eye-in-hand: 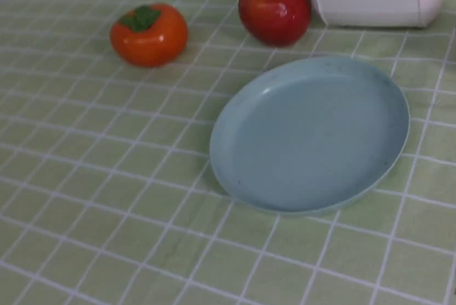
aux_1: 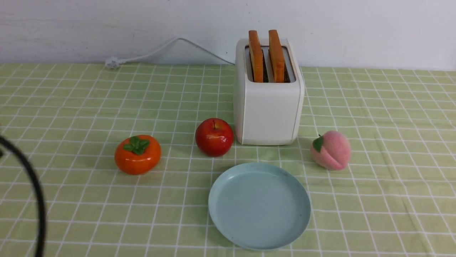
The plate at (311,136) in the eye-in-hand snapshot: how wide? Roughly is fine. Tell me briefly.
The true width of the plate at (311,136) in the eye-in-hand snapshot is 0.19 m.
